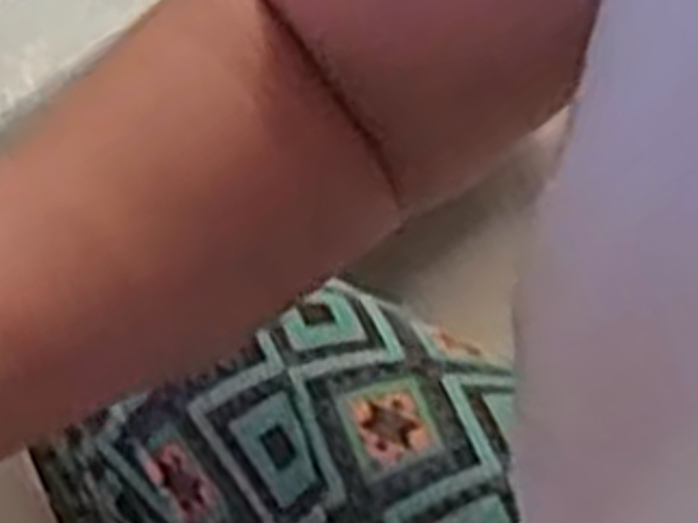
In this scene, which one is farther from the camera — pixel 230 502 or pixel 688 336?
pixel 230 502

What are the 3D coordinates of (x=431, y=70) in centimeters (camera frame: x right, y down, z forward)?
(2.2, -5.2, 42.7)

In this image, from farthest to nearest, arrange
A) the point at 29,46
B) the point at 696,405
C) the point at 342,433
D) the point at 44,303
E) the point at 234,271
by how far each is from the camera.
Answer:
the point at 29,46
the point at 342,433
the point at 234,271
the point at 44,303
the point at 696,405

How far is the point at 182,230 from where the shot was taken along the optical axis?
39.4 centimetres

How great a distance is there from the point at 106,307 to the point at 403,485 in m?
0.258

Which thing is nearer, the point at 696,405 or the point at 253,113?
the point at 696,405

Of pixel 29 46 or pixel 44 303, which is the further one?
pixel 29 46

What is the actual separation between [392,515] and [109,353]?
0.248 meters

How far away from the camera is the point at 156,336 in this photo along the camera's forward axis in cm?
38.9

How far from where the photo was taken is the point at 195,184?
1.306ft

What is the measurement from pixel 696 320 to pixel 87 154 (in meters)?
0.158

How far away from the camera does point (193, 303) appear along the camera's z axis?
15.63 inches

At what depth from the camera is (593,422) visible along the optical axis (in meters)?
0.335

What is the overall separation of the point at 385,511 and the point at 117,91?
259 millimetres

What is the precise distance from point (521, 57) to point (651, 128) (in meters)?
0.119

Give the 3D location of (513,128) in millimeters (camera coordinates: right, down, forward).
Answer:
(44, -36, 435)

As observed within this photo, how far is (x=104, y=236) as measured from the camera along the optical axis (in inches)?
14.88

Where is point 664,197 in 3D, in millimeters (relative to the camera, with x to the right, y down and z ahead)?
(60, -12, 308)

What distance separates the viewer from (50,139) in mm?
383

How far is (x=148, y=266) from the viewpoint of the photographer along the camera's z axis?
0.385 m

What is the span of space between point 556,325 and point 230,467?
30.5 cm

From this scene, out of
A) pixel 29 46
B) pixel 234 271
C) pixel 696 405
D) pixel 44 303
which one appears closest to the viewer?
pixel 696 405

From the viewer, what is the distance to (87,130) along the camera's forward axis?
0.388 m
